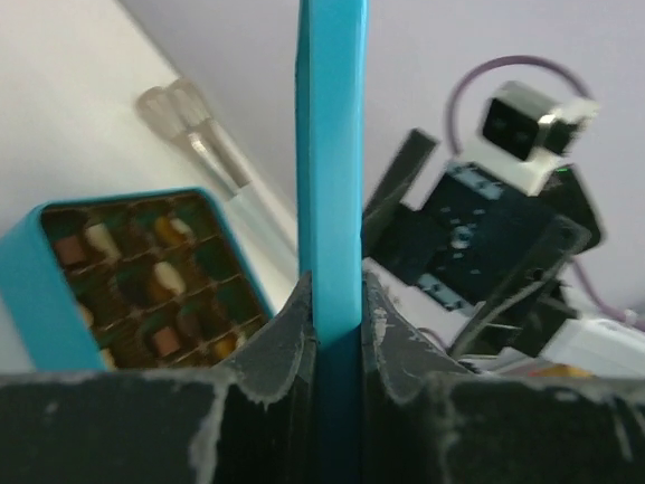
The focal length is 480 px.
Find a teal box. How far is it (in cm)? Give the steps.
Location: (127, 282)
Edges: (1, 295), (251, 272)
Span in the image = √((251 - 1)² + (295 - 272)²) = 251 px
True span ≈ 19.4 cm
Distance = focal length · true span / span in the image = 480 · 19.4 / 251 = 37.1 cm
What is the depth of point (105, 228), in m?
0.36
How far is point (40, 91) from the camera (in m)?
0.43
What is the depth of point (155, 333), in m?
0.36
